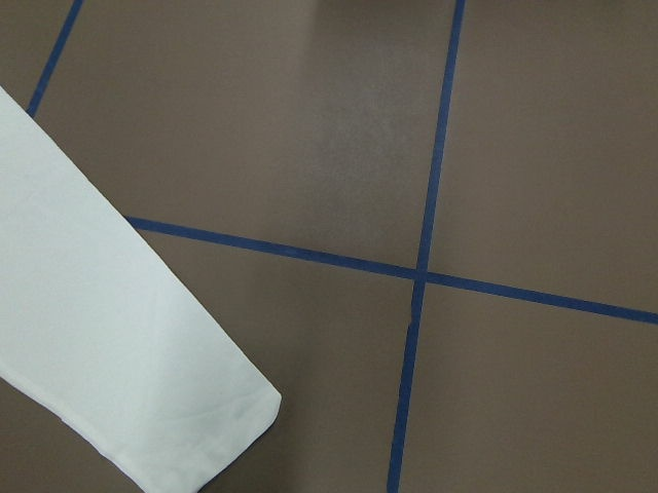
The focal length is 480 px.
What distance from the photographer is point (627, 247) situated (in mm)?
444

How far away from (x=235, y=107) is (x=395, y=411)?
0.32 metres

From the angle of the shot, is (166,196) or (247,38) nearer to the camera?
(166,196)

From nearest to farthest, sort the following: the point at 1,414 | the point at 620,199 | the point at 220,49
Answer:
the point at 1,414, the point at 620,199, the point at 220,49

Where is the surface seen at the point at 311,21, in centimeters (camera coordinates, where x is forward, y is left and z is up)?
(50.1, 2.0, 23.6)

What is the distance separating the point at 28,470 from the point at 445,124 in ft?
1.56

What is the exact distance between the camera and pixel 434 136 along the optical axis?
1.539 feet

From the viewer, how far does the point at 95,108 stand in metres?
0.47

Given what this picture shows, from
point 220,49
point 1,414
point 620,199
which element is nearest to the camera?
point 1,414

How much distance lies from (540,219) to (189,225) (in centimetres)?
32.8

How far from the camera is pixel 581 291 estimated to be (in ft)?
1.42

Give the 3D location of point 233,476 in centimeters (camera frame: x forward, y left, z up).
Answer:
(38.3, 7.8, -18.7)

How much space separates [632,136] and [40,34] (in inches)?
24.12

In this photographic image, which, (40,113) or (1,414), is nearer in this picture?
(1,414)

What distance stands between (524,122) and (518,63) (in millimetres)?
70

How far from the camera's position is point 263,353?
409 mm

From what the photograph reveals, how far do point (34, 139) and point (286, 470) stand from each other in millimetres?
384

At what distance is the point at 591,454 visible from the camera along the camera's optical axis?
0.39 metres

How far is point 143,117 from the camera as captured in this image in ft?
1.53

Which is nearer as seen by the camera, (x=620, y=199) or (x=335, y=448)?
(x=335, y=448)

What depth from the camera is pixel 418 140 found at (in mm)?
467

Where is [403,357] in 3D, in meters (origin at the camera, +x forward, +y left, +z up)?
(0.411, -0.063, -0.098)

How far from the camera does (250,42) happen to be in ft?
1.61
